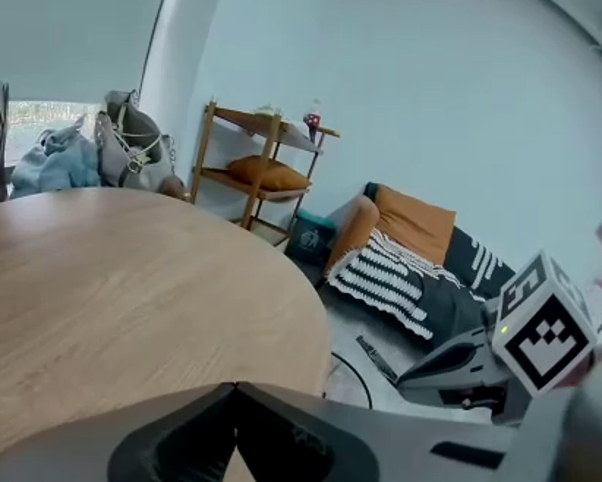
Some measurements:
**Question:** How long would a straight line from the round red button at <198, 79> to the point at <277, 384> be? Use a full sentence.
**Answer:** This image doesn't seem to have a round red button in it.

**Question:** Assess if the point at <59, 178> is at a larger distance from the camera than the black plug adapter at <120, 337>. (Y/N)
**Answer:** I can't find the black plug adapter in this picture.

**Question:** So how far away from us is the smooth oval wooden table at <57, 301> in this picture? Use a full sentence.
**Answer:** In this image, the depth of the smooth oval wooden table at <57, 301> is roughly 10.1 centimeters.

